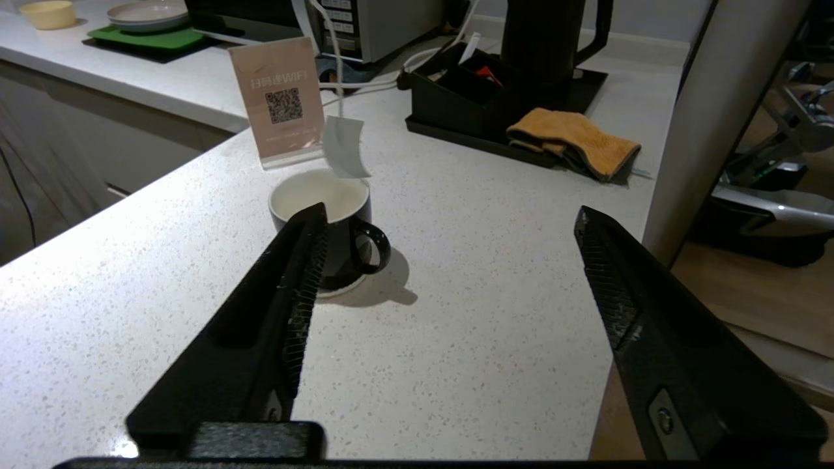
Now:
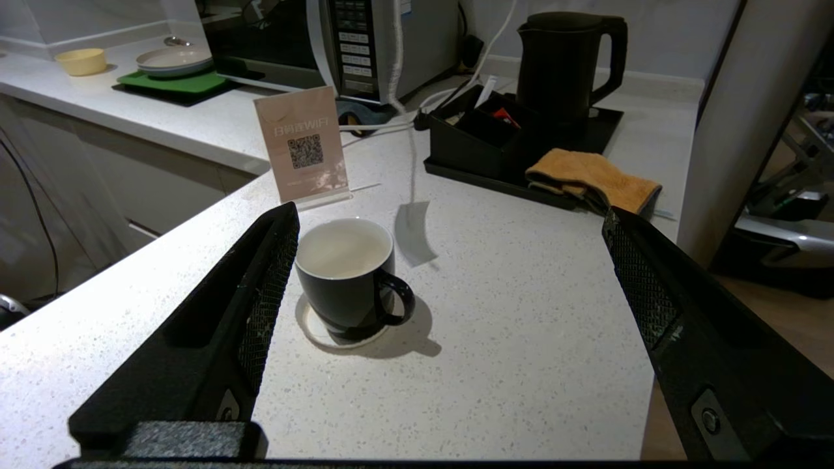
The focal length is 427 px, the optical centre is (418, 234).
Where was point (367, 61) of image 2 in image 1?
[349, 16]
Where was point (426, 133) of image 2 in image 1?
[408, 92]
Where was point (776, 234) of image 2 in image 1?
[754, 203]
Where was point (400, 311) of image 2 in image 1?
[376, 260]
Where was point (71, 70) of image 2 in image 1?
[38, 23]
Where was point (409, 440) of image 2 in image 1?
[383, 381]
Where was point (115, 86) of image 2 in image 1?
[85, 40]
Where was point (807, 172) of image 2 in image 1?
[787, 142]
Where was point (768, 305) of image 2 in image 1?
[743, 273]
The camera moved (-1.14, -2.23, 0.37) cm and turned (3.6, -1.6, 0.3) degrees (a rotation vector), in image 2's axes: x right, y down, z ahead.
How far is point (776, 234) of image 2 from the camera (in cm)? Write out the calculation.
Match in image 1: (754, 203)
Lens distortion: small
Without the rotation = (754, 203) rotated by (-3.6, 1.6, -0.3) degrees = (773, 228)
Shift in y = 228 − 234 = -6 px, too small to triangulate
Estimated depth ≈ 143.5 cm
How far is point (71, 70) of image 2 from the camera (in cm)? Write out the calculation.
Match in image 1: (38, 23)
Lens distortion: small
Without the rotation = (38, 23) rotated by (-3.6, 1.6, -0.3) degrees = (68, 62)
Shift in y = 62 − 70 = -8 px, too small to triangulate
Estimated depth ≈ 114.2 cm
